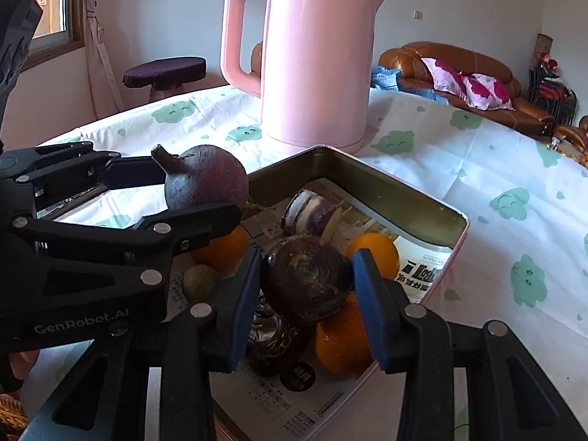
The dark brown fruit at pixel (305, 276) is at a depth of 11.1cm.
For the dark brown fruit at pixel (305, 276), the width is 3.8cm.
